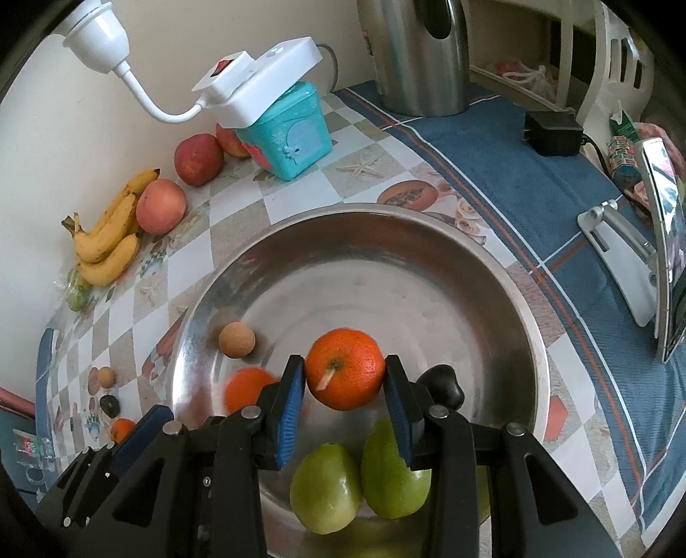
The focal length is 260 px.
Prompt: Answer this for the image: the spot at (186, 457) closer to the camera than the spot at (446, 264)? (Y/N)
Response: Y

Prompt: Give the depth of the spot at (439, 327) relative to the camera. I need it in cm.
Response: 15.5 centimetres

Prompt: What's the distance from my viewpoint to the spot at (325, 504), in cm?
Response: 9.9 centimetres

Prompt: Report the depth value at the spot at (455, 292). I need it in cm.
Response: 15.2 centimetres

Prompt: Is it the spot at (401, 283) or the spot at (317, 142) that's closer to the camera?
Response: the spot at (401, 283)

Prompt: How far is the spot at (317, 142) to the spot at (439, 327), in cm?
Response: 21.4 centimetres

